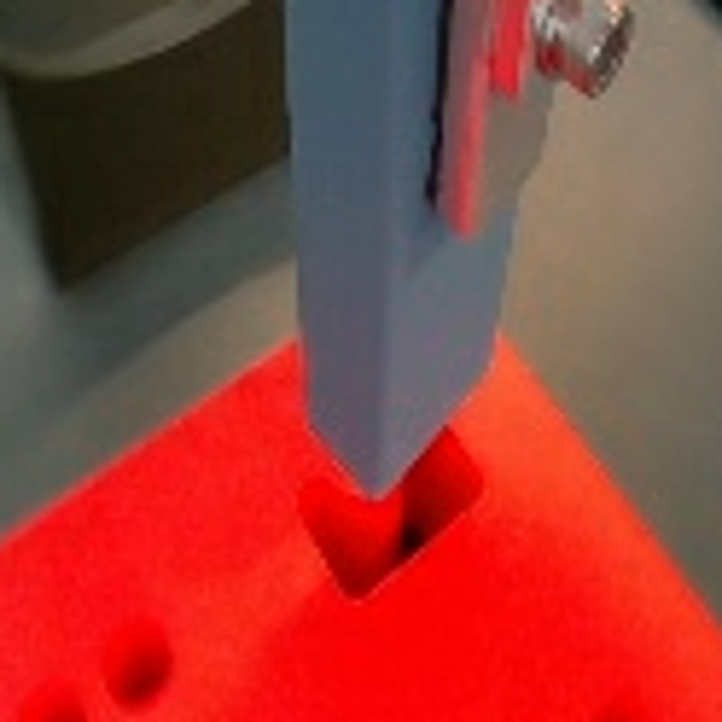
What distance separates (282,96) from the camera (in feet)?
1.067

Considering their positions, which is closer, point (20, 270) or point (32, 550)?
point (32, 550)

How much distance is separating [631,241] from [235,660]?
0.197 meters

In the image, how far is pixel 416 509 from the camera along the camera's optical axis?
25.0cm

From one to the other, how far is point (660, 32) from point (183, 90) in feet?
0.691

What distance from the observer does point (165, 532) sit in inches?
8.46

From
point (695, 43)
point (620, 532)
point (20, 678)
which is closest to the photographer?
point (20, 678)

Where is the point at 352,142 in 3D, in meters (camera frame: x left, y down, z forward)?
(0.001, -0.025, 0.140)

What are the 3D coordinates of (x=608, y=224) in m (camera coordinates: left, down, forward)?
(-0.091, -0.038, 0.333)

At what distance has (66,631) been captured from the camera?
203mm

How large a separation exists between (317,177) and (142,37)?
0.236m

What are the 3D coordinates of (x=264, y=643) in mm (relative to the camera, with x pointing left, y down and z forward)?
(21, 47, 204)

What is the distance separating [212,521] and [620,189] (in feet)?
0.647

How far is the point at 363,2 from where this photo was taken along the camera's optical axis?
0.124 metres

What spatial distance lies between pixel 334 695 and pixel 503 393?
0.244 ft

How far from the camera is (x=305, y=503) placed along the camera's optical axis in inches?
8.88

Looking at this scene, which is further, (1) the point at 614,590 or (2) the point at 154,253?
(2) the point at 154,253

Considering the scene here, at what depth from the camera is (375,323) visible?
0.527 feet

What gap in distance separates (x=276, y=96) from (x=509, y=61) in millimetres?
213

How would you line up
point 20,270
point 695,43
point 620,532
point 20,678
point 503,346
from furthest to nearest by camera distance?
point 695,43 → point 20,270 → point 503,346 → point 620,532 → point 20,678

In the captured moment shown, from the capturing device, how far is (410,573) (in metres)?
0.212

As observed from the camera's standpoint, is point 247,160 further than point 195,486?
Yes

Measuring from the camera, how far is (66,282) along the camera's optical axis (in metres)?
0.310
